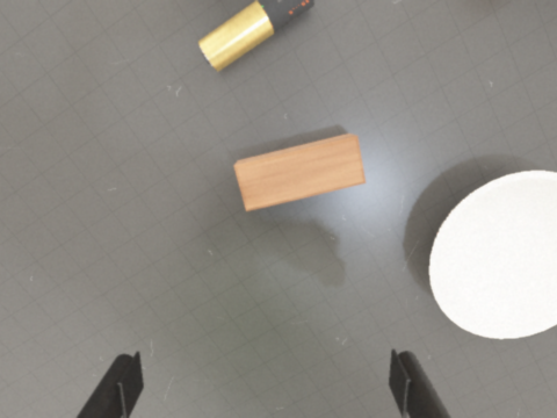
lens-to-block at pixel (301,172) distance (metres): 0.154
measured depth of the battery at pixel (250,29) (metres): 0.144
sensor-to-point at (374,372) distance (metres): 0.206
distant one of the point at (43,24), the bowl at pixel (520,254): bowl at pixel (520,254)
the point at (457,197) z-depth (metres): 0.179
